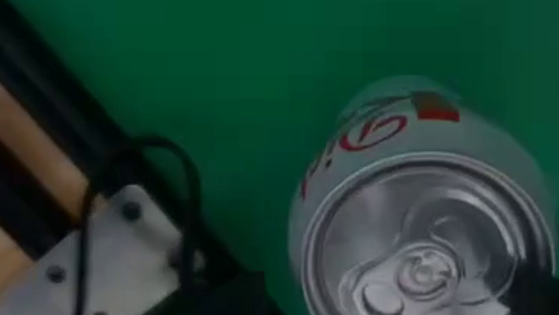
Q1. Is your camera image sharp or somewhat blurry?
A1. Somewhat blurry

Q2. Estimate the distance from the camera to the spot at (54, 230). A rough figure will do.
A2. The spot at (54, 230) sits 246 millimetres from the camera.

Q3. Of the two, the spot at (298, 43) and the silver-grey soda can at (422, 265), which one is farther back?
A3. Ranking the spot at (298, 43) and the silver-grey soda can at (422, 265) by depth, the farther comes out as the spot at (298, 43).

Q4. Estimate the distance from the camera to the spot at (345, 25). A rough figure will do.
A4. Seen from the camera, the spot at (345, 25) lies at a depth of 213 millimetres.

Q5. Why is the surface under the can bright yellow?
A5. The surface isn't yellow; it is green.

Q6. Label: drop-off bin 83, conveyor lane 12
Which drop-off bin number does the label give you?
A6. Bin 83

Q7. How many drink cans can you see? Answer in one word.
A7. One

